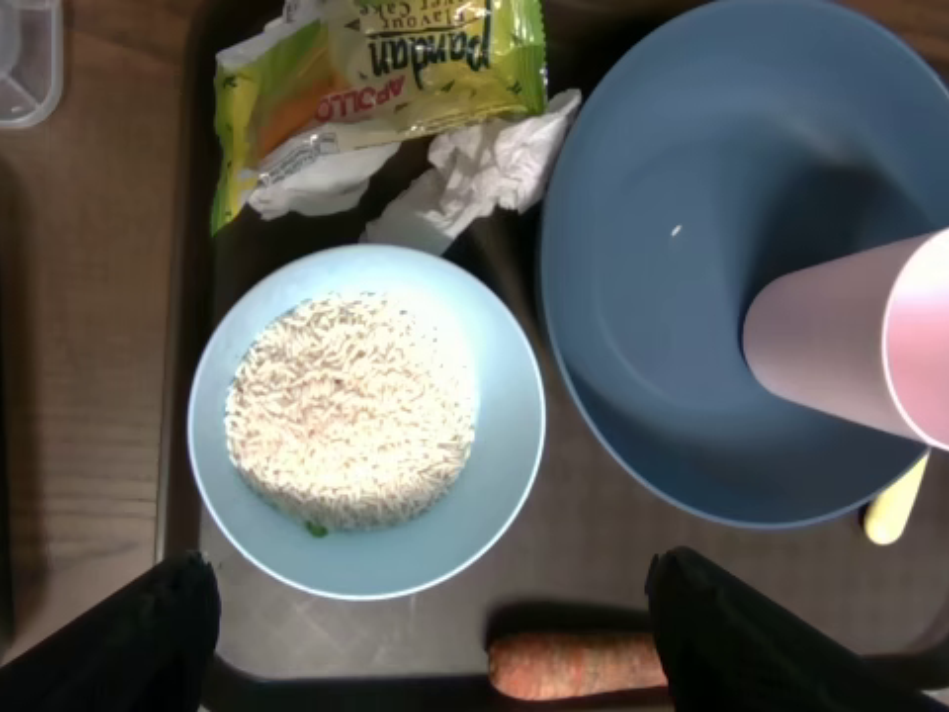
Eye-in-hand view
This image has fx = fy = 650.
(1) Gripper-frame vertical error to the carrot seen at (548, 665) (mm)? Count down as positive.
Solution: 155
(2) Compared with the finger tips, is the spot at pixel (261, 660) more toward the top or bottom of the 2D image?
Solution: bottom
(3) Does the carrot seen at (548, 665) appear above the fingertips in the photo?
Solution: no
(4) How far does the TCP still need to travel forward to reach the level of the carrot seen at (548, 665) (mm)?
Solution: 108
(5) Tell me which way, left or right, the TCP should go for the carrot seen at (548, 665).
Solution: right
